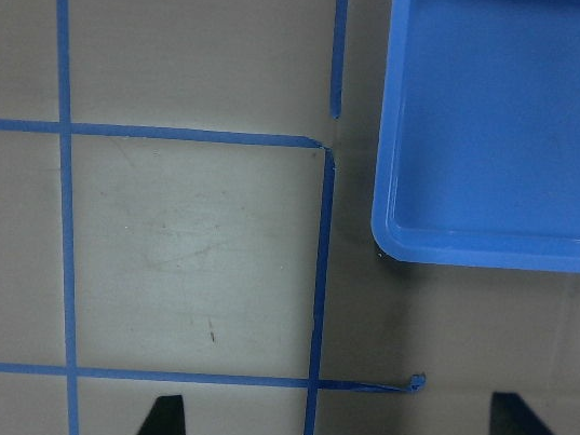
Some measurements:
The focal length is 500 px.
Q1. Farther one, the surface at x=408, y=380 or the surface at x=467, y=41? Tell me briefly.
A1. Probably the surface at x=408, y=380.

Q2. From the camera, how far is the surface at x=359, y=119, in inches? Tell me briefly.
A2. Approximately 17.8 in.

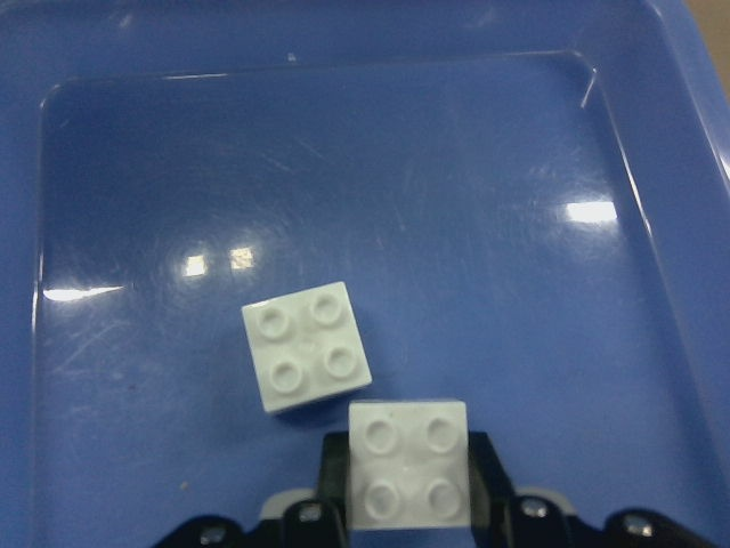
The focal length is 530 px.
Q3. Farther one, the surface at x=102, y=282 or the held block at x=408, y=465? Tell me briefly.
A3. Probably the surface at x=102, y=282.

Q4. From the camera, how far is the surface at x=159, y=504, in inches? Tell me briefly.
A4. Approximately 6.2 in.

